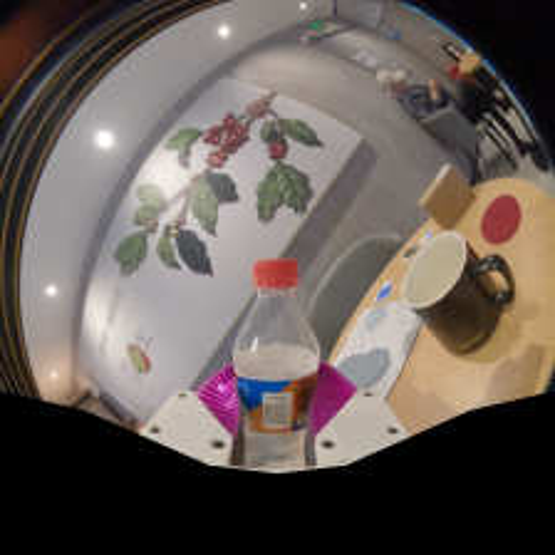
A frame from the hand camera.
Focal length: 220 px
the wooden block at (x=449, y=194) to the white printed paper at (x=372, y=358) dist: 12.5 inches
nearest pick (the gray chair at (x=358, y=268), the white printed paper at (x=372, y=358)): the white printed paper
